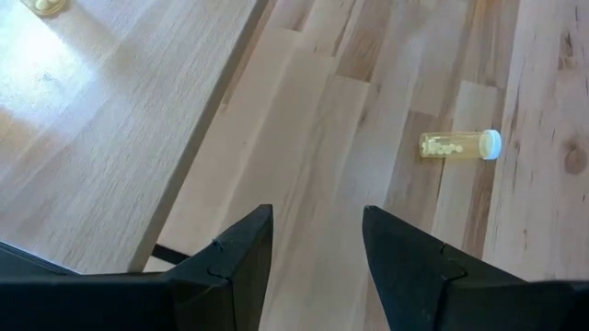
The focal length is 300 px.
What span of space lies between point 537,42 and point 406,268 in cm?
37.0

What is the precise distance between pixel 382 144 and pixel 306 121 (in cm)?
8.0

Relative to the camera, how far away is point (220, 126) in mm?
312

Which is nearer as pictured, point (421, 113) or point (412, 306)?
point (412, 306)

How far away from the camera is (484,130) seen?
289 mm

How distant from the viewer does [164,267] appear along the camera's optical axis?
0.268 metres

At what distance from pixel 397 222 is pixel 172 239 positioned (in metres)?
0.242

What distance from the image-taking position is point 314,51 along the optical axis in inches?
13.12

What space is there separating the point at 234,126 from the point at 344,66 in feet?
0.446

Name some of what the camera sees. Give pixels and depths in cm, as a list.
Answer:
- orange bottle (459, 145): 28.0 cm

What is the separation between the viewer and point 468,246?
25.6 cm

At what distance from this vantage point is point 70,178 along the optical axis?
0.142 meters

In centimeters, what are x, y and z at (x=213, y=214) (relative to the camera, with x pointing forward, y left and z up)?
(28.2, 7.8, -4.4)

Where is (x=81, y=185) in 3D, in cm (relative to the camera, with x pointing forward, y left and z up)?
(14.0, 10.2, -0.8)

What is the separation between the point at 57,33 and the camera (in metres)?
0.173

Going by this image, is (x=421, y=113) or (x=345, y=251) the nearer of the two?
(x=345, y=251)

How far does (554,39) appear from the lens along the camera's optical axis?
0.316m

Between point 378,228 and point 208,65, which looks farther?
point 208,65
